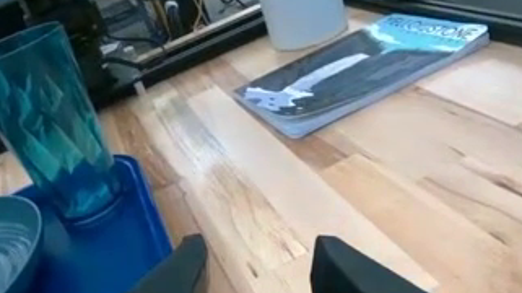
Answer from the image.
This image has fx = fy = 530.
Q1. Is 0.8 m more than the distance from the fingertips to the cup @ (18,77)?
A1. yep

